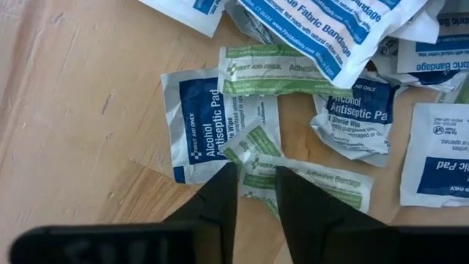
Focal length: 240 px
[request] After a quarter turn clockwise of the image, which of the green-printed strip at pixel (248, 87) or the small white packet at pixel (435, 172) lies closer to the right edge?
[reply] The green-printed strip.
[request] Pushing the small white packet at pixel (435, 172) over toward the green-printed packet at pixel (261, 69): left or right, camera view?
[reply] Left.
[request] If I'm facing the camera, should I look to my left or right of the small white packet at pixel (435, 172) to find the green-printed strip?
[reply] Right.
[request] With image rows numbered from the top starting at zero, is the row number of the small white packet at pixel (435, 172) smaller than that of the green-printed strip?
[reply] No.
